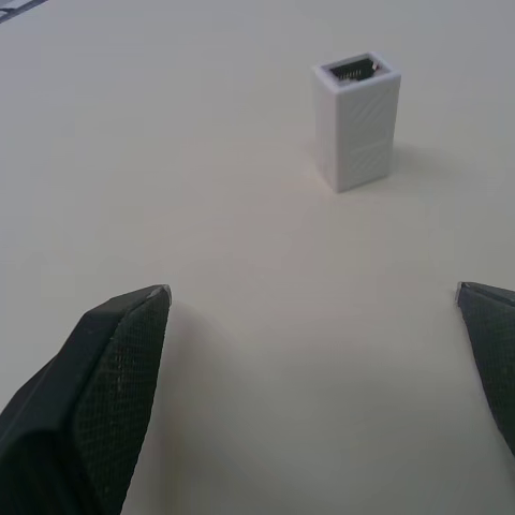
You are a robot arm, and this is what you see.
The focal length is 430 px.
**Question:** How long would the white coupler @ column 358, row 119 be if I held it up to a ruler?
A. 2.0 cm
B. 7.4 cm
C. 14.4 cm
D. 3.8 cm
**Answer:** D

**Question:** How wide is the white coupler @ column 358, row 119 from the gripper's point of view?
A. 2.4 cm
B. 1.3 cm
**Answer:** A

